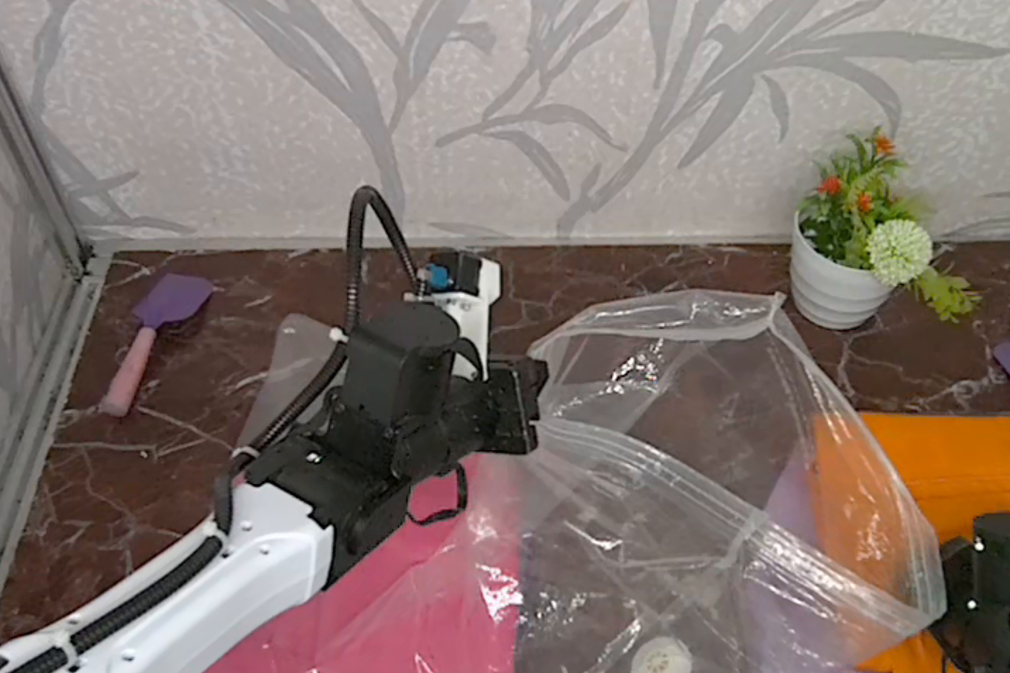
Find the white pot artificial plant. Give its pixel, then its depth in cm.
(856, 239), 103.9 cm
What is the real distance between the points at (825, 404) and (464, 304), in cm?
31.6
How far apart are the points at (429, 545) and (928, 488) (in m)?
0.471
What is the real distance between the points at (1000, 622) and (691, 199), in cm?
65.0
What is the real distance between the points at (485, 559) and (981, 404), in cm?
56.7
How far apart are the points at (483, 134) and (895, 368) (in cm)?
51.7
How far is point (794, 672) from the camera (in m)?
0.750
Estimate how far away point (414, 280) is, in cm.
72.3
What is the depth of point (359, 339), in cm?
62.4
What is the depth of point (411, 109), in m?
1.133
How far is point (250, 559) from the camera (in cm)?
54.4
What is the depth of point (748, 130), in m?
1.161
